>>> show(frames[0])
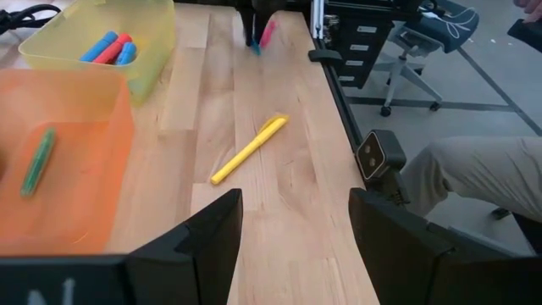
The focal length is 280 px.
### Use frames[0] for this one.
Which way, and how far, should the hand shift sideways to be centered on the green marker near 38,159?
Left 25.5 centimetres

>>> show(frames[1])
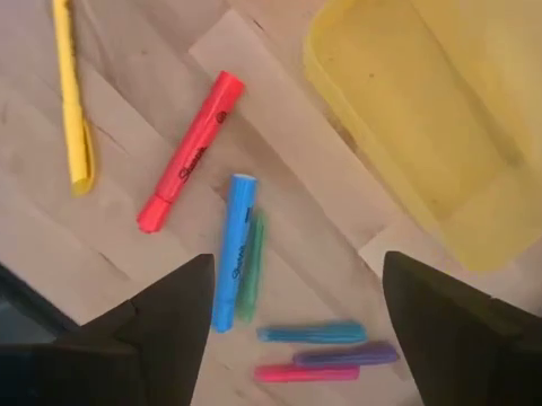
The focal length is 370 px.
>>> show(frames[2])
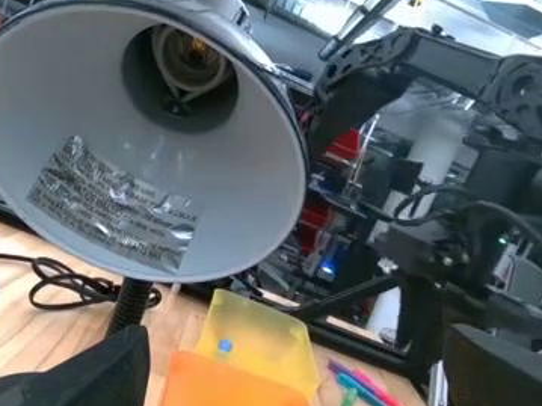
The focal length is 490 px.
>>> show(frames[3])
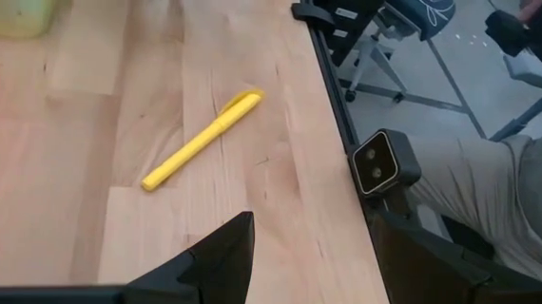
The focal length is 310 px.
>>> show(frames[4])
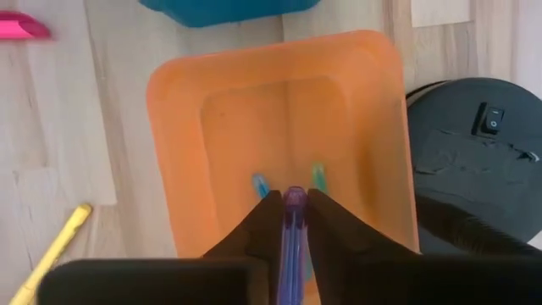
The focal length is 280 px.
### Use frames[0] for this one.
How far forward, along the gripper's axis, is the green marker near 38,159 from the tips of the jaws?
Approximately 16.5 centimetres

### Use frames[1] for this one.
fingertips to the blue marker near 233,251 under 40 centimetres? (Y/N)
Y

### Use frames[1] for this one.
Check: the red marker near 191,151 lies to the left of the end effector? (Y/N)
Y

